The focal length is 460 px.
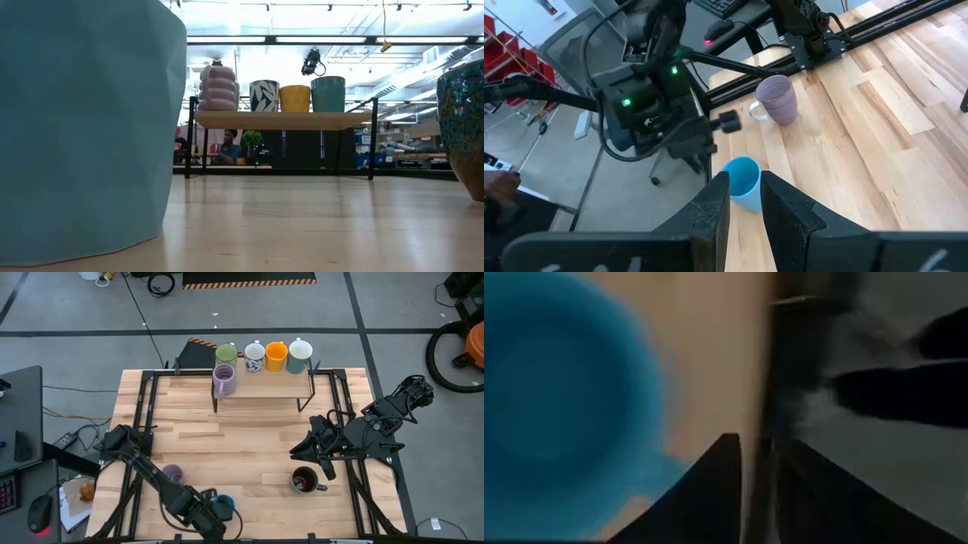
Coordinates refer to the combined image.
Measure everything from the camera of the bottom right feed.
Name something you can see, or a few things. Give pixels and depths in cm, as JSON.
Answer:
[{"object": "blue mug", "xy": [508, 400], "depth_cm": 21.6}]

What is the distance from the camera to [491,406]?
214mm

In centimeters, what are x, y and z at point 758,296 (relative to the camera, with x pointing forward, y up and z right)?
(25.4, 6.3, 1.8)

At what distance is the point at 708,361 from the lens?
24.8cm

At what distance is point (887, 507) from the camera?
71mm

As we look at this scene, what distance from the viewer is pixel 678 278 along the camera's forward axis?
0.239 meters

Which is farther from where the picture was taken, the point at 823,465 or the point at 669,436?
the point at 669,436

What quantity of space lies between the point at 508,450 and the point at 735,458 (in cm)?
16.3

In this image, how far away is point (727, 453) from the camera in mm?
94

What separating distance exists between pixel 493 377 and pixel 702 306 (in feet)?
0.359

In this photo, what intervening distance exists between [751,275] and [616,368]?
91mm

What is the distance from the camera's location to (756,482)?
0.261 metres

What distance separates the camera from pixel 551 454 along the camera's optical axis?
22.2 centimetres

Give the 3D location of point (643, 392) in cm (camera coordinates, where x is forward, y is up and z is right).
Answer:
(23.1, 0.8, -4.2)

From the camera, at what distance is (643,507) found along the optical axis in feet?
0.793

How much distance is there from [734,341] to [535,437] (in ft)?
0.373

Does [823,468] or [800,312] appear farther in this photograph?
[800,312]

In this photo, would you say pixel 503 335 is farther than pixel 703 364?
No
